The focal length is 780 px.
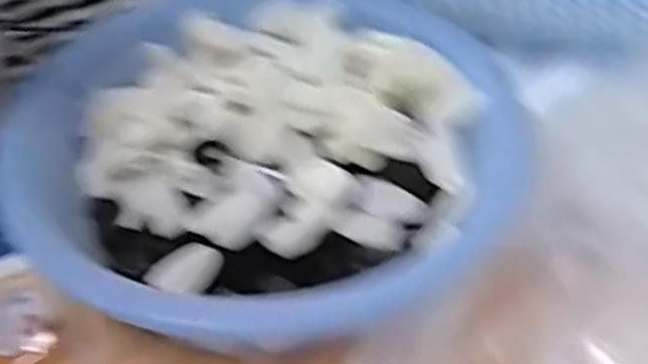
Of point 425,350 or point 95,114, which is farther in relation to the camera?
point 95,114

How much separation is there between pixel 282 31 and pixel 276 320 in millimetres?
317

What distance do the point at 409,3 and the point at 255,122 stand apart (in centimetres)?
16.8

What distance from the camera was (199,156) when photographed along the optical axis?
0.568m

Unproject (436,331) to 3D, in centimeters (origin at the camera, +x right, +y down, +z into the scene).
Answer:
(6.4, 8.7, 46.2)

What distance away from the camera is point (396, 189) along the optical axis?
552 millimetres

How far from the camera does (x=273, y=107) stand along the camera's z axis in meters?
0.576

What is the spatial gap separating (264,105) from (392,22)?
13.9cm

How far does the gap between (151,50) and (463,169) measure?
0.264 meters

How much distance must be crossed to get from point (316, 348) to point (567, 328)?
0.472ft

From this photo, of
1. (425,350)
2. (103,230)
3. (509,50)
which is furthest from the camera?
(509,50)

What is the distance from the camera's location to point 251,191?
1.807 feet

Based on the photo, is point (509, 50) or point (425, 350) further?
point (509, 50)

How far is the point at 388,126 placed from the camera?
56.0 cm

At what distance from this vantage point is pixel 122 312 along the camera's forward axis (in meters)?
0.409

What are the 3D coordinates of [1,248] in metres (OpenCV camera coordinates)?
(-0.244, 0.050, 0.569)

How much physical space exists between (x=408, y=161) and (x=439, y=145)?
0.024 m

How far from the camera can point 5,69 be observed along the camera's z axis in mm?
691

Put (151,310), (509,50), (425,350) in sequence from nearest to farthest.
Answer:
1. (151,310)
2. (425,350)
3. (509,50)

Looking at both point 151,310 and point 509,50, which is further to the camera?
point 509,50

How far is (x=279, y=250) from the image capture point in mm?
529

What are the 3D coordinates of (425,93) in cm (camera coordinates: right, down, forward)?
(7.3, -6.5, 57.8)

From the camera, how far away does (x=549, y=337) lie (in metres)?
0.450
